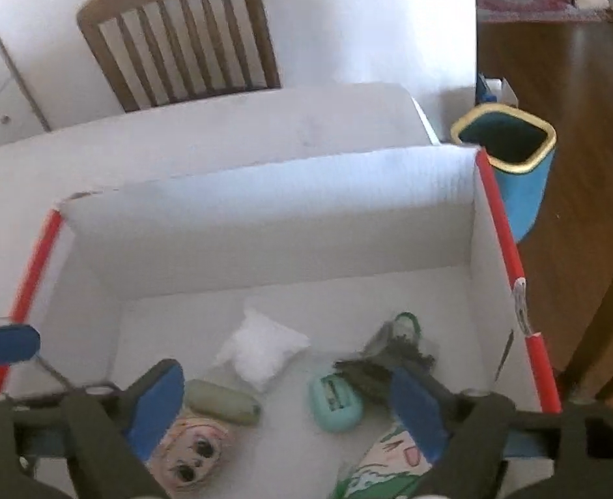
From the lens, the teal case located at (334,402) is about 269 mm away.
From the camera's viewpoint, the farther of the point at (60,146) and the white box located at (275,216) is the point at (60,146).
The distance from the camera to the white packet located at (262,350) is 297 mm.
As for the point at (66,369) and the point at (6,204), the farther away is the point at (6,204).
From the viewpoint of this photo, the point at (507,96) is 1334 mm away.
The white box located at (275,216) lies at a distance from the white packet located at (262,350) of about 84 mm.
